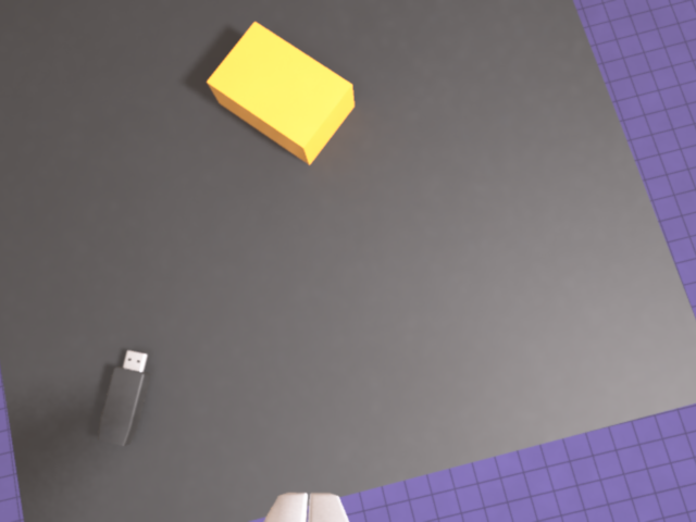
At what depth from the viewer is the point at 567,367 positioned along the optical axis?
0.231 m

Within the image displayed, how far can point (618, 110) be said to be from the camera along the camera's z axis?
48.51 inches

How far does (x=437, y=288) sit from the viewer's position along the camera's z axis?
23.9 cm

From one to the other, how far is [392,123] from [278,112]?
48mm

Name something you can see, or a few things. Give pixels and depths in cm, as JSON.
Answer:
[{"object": "block", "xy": [282, 92], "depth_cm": 23.7}]

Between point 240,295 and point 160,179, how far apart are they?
0.060m

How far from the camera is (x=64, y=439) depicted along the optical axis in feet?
0.774

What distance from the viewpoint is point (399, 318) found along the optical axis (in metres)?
0.238

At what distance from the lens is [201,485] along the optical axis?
0.230 meters

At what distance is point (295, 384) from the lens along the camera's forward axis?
0.772 feet

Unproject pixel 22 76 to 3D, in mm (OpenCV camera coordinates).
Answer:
(-143, -81, 266)

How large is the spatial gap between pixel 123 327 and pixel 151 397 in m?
0.030

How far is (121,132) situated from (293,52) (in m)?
0.082

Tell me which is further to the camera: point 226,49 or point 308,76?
point 226,49

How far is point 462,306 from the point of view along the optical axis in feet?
0.779

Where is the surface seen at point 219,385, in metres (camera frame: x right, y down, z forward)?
(-0.050, 0.048, 0.237)
